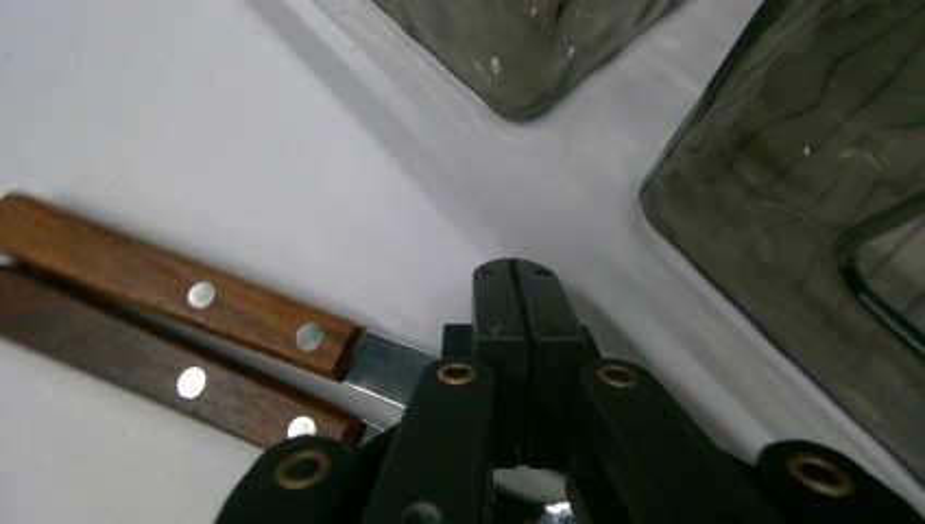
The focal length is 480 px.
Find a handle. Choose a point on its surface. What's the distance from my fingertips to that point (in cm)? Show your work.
Where the fingertips would meet: at (499, 289), depth ≈ 11.2 cm
Handle: at (127, 269), depth ≈ 11.0 cm
Ahead = object depth - fingertip depth = 11.0 - 11.2 = -0.2 cm
Right of the fingertips ≈ -8.7 cm
Down from the fingertips ≈ -0.5 cm
Total distance = √(ahead² + right² + down²) = √((-0.2)² + (-8.7)² + (-0.5)²) = 8.7 cm
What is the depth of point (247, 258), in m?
0.12
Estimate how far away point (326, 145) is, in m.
0.13
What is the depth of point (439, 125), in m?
0.13
